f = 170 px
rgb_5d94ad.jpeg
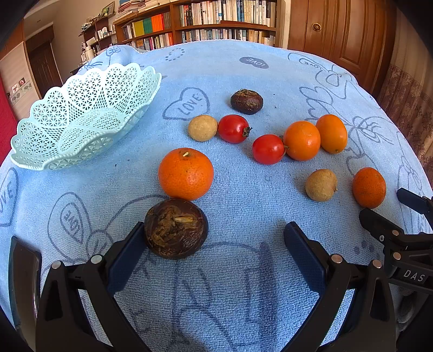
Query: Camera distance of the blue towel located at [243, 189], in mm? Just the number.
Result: 128
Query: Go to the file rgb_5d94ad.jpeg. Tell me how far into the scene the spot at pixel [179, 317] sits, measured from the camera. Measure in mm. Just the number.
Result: 72
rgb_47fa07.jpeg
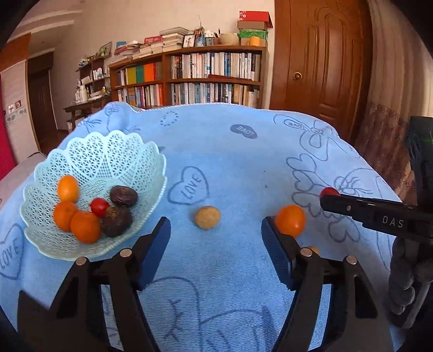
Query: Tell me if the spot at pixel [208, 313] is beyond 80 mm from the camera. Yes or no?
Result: Yes
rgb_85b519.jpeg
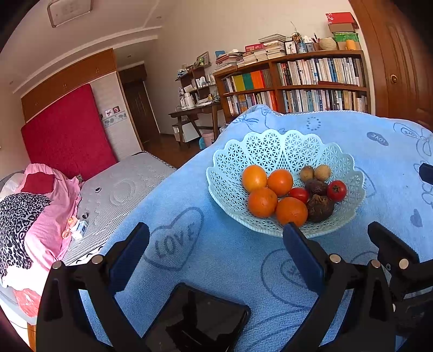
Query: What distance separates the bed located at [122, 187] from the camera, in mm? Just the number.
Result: 1316
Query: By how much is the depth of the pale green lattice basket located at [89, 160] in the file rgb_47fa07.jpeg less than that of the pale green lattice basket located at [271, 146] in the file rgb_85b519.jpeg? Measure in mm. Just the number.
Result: 64
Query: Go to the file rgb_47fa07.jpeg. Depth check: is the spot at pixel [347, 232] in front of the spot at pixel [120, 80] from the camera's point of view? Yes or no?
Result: Yes
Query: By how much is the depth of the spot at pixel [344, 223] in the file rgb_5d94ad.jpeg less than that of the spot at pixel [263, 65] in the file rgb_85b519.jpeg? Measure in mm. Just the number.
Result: 1132
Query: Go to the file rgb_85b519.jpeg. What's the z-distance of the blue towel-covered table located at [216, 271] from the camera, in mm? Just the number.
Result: 153
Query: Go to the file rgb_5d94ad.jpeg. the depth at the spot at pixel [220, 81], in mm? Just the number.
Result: 237
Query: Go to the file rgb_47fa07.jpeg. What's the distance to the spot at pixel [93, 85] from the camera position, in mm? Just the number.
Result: 1585
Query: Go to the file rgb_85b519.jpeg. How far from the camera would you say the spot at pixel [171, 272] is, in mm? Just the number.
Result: 144
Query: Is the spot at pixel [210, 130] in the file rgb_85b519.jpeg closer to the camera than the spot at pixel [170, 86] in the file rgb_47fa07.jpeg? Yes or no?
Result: No
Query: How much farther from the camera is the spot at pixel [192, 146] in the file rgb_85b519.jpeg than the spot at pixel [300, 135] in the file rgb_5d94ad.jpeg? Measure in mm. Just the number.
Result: 2917
